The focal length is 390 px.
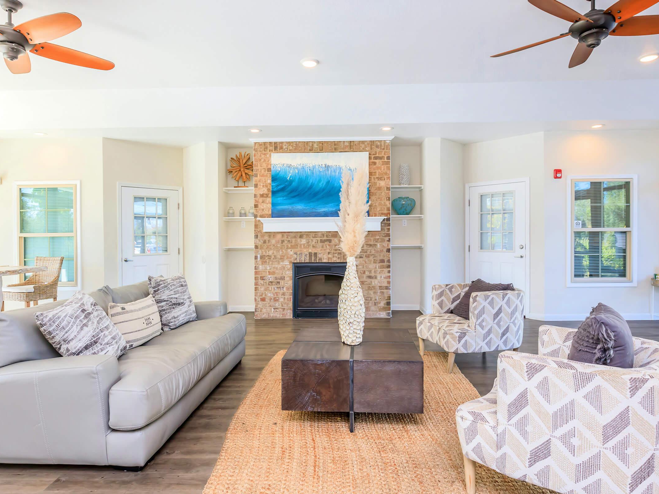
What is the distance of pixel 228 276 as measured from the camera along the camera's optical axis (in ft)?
20.5

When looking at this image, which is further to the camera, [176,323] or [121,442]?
[176,323]

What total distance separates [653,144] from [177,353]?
6409mm

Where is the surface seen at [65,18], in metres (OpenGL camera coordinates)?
(-1.77, 1.53, -2.58)

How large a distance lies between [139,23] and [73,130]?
2537 millimetres

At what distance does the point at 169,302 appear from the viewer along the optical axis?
3.16 m

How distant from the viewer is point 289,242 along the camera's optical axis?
572cm

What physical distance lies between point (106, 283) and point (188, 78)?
3032mm

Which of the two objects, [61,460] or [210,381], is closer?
[61,460]

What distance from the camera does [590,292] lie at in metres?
5.41

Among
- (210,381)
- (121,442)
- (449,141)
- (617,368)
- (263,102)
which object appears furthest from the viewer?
(449,141)

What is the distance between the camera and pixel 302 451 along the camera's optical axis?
6.78ft

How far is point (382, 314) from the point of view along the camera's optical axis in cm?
569

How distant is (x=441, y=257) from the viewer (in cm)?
577

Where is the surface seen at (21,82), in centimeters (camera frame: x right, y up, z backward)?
(-360, 192, -447)

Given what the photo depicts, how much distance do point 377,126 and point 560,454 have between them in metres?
4.25

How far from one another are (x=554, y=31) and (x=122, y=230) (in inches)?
226

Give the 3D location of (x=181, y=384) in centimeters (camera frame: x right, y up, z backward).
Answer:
(-83, -78, -218)

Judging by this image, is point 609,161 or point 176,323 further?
point 609,161

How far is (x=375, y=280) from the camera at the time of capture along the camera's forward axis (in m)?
5.69

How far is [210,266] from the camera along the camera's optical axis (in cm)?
587

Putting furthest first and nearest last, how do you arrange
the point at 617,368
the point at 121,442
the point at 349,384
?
the point at 349,384
the point at 121,442
the point at 617,368

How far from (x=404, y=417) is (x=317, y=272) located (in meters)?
3.40
